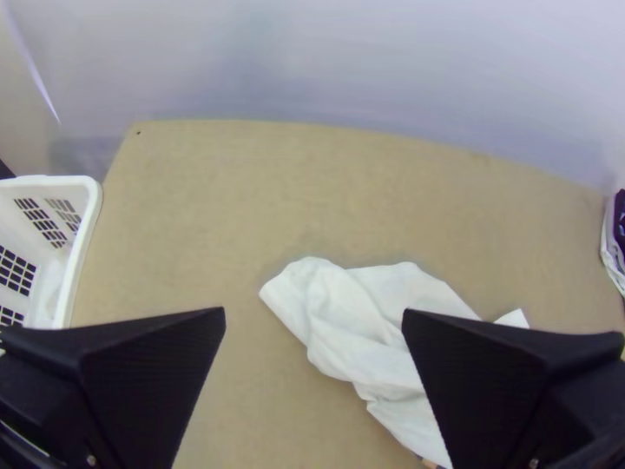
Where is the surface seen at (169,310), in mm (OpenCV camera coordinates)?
(-158, 84, 298)

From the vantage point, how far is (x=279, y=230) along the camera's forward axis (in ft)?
1.157

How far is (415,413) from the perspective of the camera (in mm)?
239

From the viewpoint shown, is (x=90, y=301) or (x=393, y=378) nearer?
(x=393, y=378)

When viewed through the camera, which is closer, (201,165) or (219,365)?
(219,365)

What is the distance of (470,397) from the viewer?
6.2 cm

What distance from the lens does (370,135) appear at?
0.440 m

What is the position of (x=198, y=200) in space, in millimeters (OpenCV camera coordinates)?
(-146, -44, 364)

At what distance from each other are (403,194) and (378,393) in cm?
25.6

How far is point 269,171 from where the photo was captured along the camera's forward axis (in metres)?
0.392

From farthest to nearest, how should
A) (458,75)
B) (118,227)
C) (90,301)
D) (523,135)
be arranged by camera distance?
(523,135)
(458,75)
(118,227)
(90,301)

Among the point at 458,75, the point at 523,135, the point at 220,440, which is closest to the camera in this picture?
the point at 220,440

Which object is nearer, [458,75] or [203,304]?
[203,304]

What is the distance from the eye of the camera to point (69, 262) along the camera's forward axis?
295 mm

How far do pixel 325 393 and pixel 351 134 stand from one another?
1.173 feet

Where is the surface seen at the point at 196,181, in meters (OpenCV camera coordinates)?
(-0.155, -0.071, 0.376)

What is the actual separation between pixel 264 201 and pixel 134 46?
1.345 feet

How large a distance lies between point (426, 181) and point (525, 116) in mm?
346

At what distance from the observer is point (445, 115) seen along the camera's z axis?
1.730 feet

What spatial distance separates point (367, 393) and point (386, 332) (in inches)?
2.55

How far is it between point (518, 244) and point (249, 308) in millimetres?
390

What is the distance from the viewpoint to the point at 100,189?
35.2cm

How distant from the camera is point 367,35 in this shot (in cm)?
40.2
